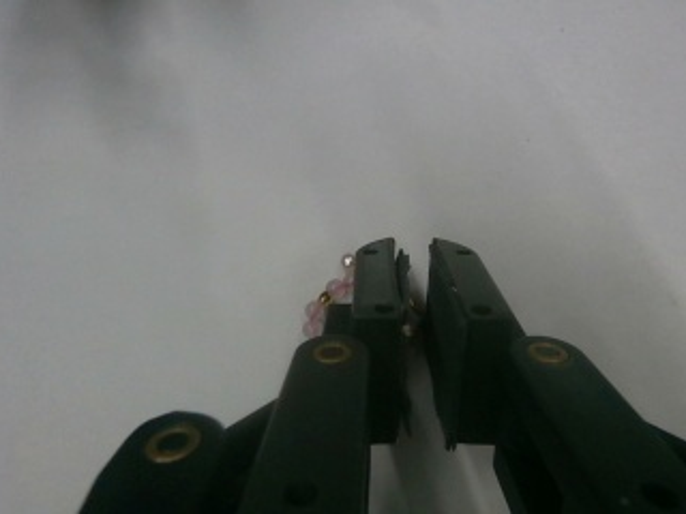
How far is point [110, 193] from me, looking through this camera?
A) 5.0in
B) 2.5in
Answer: A)
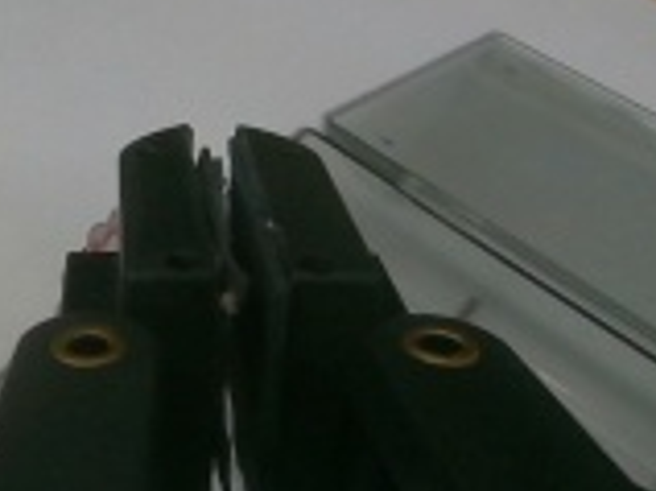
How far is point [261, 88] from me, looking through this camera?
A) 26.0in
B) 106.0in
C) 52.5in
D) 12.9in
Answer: D)
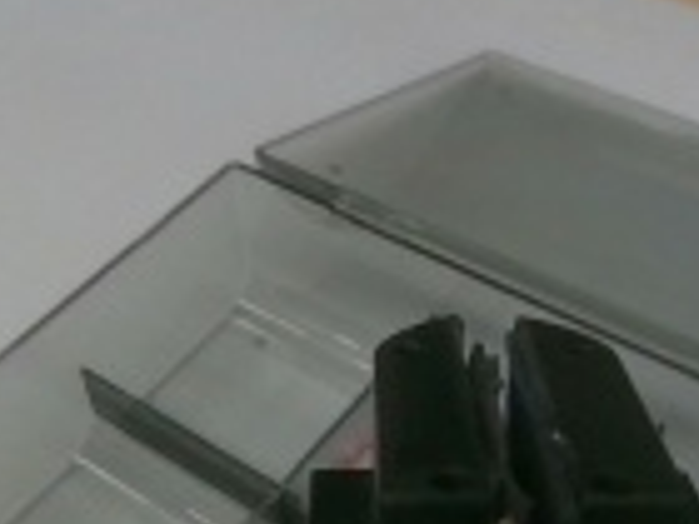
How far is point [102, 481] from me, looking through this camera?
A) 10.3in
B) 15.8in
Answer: A)
